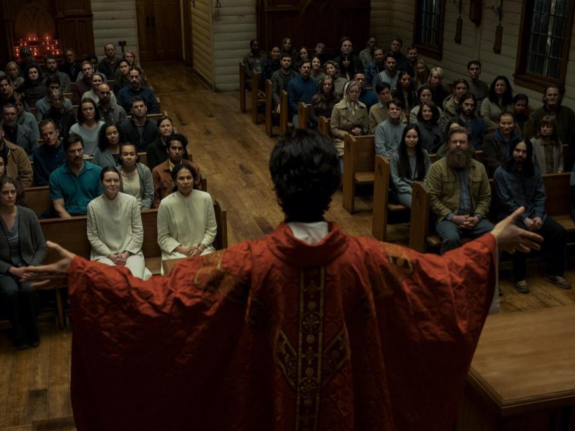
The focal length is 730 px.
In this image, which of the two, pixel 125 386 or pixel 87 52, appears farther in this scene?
pixel 87 52

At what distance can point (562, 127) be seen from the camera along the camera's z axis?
24.9ft

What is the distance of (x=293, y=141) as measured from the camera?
209 cm

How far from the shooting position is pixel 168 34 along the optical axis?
1625 centimetres

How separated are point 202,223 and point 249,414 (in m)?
2.96

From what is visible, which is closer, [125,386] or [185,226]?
[125,386]

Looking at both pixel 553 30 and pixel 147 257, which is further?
pixel 553 30

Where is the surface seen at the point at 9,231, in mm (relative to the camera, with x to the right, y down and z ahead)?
(-1836, 107, 4787)

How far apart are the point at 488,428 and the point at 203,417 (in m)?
1.05

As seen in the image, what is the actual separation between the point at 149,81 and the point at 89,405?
1245 centimetres

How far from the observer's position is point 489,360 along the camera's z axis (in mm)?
2684

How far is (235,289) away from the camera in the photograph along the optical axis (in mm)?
2214

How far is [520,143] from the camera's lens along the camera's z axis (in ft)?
18.6

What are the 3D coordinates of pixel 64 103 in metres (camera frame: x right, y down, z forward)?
(-2.40, -1.21, 7.82)

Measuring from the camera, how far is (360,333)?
2.26 metres

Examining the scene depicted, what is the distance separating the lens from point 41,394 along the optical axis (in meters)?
4.33

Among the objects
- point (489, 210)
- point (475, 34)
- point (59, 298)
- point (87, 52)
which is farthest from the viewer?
point (87, 52)

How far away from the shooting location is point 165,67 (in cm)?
1565

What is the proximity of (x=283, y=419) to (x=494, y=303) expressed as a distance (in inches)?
33.6

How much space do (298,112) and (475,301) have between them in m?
6.78

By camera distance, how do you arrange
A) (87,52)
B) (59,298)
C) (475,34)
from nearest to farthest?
(59,298) < (475,34) < (87,52)

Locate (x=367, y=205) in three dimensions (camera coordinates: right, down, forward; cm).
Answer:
(82, -10, 744)

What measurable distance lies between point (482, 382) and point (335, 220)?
444 centimetres
